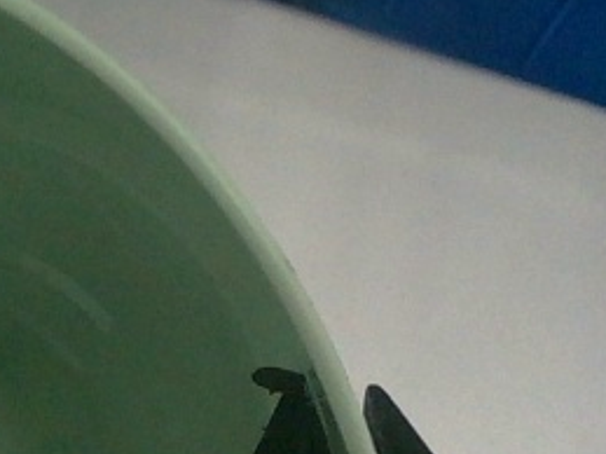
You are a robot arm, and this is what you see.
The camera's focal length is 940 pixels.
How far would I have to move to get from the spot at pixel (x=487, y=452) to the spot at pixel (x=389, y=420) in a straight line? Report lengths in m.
0.227 metres
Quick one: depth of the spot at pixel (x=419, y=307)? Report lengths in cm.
31.9 centimetres
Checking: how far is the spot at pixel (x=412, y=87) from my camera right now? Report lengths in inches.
14.3 inches
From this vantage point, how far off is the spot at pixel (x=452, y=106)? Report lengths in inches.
14.3 inches
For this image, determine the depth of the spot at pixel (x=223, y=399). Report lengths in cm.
9.8 centimetres
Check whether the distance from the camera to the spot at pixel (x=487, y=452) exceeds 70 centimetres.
no
